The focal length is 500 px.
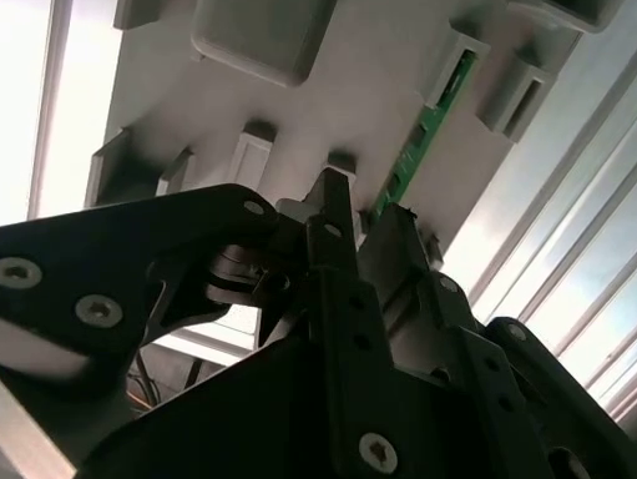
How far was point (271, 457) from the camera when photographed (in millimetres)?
67

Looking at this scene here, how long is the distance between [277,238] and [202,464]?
0.215ft

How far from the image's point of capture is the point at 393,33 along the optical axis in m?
0.238

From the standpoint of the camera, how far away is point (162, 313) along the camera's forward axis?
3.89 inches

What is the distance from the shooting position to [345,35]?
0.239 metres

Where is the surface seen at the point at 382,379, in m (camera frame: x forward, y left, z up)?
(0.078, -0.010, -0.022)

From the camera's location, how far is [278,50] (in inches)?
4.48

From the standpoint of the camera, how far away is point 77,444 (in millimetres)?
66

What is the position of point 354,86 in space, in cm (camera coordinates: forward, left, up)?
(25.1, -1.9, 7.8)

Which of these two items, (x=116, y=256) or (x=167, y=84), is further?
(x=167, y=84)

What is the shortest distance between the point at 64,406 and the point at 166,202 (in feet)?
0.149

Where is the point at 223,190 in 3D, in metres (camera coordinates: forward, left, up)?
(0.117, 0.022, 0.012)

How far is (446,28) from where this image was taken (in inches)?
9.28

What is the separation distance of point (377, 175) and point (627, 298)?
0.193 metres

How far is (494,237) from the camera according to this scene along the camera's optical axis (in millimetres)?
302

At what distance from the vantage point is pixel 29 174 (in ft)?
0.961

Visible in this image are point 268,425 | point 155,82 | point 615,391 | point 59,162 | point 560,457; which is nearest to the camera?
point 268,425

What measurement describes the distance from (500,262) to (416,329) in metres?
0.217

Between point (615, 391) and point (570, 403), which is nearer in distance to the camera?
point (570, 403)

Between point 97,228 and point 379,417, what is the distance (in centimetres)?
5.8

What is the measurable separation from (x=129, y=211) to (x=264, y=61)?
0.157ft

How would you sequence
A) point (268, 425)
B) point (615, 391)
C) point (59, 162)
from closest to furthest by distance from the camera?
point (268, 425) < point (59, 162) < point (615, 391)

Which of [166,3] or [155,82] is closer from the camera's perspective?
[166,3]
